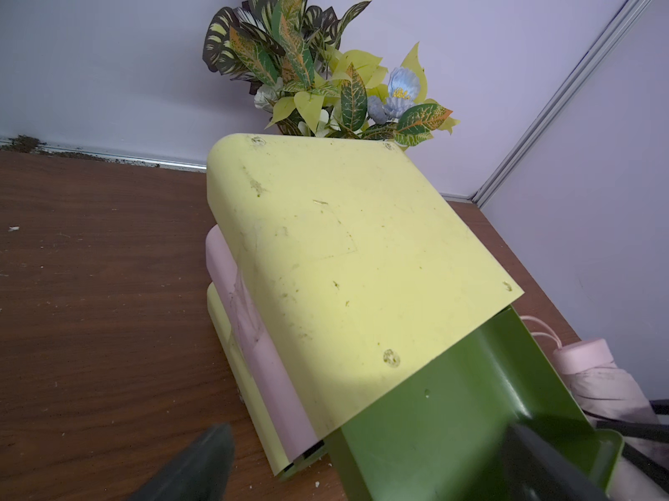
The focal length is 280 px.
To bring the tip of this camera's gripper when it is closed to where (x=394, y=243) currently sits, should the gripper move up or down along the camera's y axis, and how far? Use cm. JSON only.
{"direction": "up", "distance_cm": 6.1}

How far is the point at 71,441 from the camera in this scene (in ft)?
0.836

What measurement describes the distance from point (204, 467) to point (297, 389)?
3.21 inches

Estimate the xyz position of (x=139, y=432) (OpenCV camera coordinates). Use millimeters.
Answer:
(-182, 160, 271)

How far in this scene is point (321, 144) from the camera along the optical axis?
0.243m

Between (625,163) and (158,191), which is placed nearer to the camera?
(158,191)

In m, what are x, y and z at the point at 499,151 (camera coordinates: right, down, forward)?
(0.458, -0.253, 0.757)

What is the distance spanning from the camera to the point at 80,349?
0.303 metres

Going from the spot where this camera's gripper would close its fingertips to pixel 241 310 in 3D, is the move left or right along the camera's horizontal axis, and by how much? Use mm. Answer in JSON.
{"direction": "left", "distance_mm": 83}

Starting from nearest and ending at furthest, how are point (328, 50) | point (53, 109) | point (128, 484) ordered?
1. point (128, 484)
2. point (328, 50)
3. point (53, 109)

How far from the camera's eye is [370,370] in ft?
0.452

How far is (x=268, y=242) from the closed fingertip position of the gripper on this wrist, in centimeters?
11.2

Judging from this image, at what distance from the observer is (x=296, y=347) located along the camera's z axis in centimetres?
14.7

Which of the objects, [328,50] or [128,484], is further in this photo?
[328,50]

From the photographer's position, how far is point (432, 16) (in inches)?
19.19

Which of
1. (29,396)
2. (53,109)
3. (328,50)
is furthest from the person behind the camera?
(53,109)

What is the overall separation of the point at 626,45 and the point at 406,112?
2.013 ft

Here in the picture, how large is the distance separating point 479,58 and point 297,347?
65.3 cm

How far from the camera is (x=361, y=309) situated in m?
0.157

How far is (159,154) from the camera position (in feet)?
1.745

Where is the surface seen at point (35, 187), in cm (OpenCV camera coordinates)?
(-38.3, -7.5, 41.2)

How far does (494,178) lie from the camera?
0.807m

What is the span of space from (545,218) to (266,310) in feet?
2.613

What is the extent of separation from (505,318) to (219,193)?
25.8cm

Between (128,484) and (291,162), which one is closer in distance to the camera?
(291,162)

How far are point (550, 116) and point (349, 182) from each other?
746 millimetres

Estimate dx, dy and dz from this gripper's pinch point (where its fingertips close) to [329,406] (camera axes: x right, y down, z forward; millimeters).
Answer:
(-12, 15, 46)
